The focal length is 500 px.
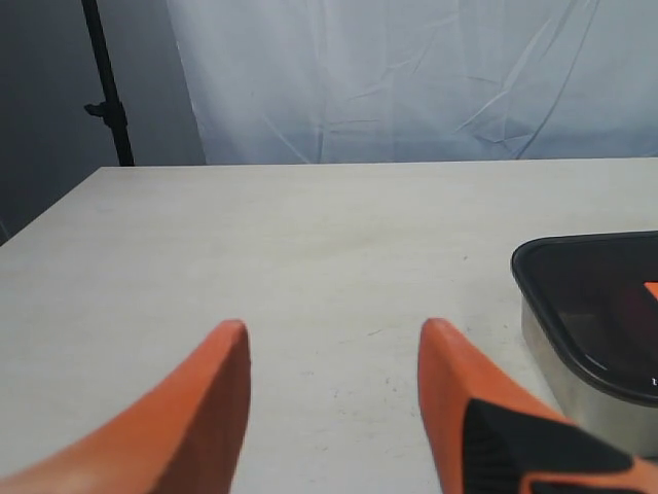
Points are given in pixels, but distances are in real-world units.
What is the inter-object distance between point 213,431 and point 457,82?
2.245 feet

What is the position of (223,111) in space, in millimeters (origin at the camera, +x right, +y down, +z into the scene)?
(-159, -172, 777)

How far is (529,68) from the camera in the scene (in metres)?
0.679

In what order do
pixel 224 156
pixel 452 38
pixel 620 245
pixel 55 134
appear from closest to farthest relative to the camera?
pixel 620 245 → pixel 452 38 → pixel 224 156 → pixel 55 134

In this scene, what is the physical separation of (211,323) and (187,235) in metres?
0.161

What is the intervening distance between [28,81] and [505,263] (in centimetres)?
82.7

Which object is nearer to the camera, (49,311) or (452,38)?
(49,311)

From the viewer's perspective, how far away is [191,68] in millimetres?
749

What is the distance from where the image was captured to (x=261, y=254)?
515 millimetres

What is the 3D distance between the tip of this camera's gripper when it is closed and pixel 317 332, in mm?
293

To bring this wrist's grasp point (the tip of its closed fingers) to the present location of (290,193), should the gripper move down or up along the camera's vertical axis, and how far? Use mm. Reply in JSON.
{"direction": "up", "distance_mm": 70}

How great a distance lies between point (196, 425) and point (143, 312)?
395 mm

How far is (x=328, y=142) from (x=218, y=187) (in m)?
0.199

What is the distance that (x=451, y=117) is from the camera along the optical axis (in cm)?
72.8

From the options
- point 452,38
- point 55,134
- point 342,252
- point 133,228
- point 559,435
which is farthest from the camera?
point 55,134

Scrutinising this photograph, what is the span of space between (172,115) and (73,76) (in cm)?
19.6

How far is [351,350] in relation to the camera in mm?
389

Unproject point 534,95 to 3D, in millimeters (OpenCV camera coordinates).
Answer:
(282, -176, 696)

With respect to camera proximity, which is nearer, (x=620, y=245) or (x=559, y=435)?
(x=559, y=435)

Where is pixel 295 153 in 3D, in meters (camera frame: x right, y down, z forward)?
(-0.050, -0.111, 0.796)

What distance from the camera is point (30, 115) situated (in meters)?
0.902

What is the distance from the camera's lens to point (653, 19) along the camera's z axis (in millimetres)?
628

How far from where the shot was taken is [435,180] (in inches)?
25.36

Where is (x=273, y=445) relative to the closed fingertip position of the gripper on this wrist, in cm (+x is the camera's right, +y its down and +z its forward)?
(-3.5, 10.7, 20.1)

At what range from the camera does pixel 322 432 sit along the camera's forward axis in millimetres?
326

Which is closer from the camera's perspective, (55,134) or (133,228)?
(133,228)

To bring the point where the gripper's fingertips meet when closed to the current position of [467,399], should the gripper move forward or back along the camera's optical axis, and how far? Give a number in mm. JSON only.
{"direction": "back", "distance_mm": 35}
